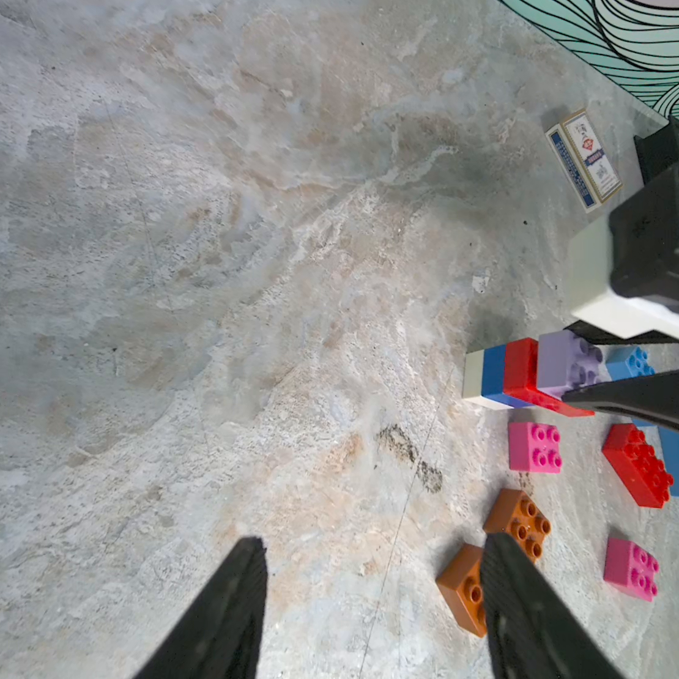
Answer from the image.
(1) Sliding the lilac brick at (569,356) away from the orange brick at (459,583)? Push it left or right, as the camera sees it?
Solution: right
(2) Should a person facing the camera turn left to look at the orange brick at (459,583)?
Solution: yes
